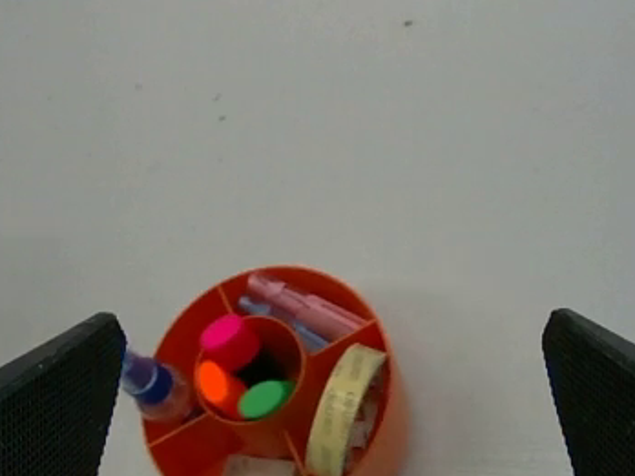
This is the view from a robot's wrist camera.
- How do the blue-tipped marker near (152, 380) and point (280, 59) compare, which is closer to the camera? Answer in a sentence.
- Of the blue-tipped marker near (152, 380) and point (280, 59), nearest the camera position is the blue-tipped marker near (152, 380).
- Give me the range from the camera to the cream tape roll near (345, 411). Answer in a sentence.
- Relative to the camera, the cream tape roll near (345, 411) sits at a depth of 13.6 inches.
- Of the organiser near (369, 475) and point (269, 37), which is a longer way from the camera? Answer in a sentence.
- Between the organiser near (369, 475) and point (269, 37), the object deeper in the scene is point (269, 37).
